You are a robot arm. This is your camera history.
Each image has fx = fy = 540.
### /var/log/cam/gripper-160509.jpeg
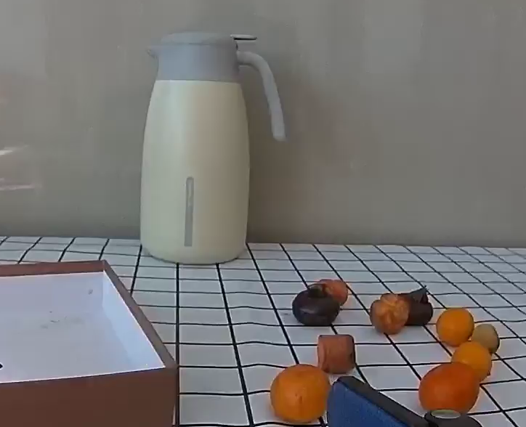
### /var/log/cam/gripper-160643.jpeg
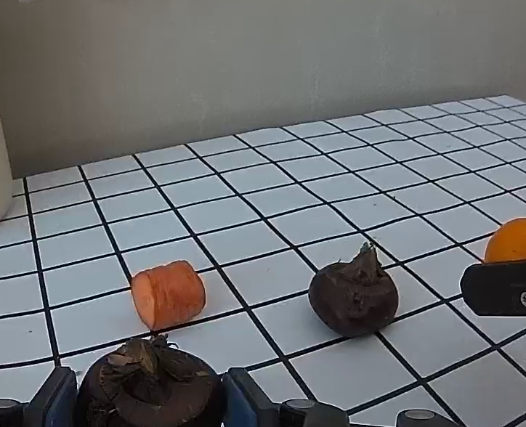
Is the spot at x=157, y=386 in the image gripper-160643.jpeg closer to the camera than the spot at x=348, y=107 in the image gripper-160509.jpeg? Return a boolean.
True
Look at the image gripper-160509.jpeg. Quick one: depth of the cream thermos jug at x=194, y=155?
24.3 in
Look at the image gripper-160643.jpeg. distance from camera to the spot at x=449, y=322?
10.0 in
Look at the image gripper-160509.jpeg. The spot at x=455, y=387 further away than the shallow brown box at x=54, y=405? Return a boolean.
True
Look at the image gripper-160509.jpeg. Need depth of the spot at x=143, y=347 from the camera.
14.1 in
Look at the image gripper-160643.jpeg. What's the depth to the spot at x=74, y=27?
16.5 in
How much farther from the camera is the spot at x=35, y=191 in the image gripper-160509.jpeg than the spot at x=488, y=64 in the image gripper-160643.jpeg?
4.0 in
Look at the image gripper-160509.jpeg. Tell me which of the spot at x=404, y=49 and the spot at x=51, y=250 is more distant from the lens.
The spot at x=404, y=49
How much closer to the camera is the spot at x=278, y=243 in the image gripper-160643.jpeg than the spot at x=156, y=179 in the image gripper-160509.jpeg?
12.3 in
